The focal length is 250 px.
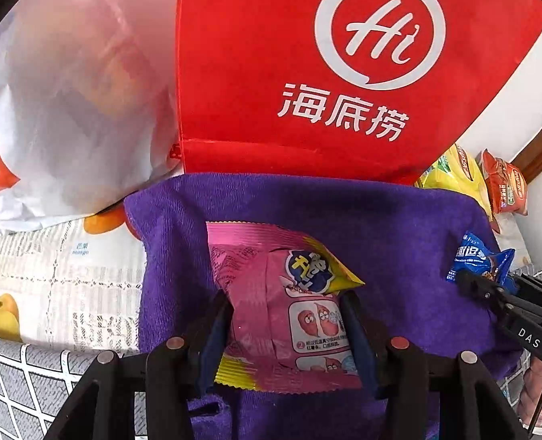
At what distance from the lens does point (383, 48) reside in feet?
0.353

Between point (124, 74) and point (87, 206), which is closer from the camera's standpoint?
point (124, 74)

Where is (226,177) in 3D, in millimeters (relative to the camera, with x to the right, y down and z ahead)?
(-31, -29, 167)

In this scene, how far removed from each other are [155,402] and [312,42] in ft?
0.548

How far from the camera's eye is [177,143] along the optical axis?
0.198 m

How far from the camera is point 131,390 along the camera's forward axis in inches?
2.37

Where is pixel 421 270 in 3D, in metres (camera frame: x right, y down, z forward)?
(0.142, 0.047, 0.198)

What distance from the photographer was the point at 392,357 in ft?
0.213

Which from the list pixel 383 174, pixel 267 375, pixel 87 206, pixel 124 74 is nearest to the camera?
pixel 267 375

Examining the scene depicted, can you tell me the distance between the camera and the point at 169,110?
0.571ft

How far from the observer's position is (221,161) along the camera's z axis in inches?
7.15

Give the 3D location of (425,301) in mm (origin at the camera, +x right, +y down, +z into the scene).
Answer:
(139, 72, 181)

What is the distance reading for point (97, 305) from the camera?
0.134m

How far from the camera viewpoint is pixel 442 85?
0.399 feet

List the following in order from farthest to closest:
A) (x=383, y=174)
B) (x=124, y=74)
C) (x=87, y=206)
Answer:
(x=383, y=174), (x=87, y=206), (x=124, y=74)

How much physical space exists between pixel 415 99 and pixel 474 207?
0.591ft

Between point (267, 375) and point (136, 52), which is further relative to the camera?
point (136, 52)

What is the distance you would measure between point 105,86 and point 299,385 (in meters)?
0.187

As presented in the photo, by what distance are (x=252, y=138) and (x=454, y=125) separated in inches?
6.49

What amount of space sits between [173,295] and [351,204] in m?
0.152

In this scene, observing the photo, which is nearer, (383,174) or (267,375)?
(267,375)

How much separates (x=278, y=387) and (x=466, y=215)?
274 mm

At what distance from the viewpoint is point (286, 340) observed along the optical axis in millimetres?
90
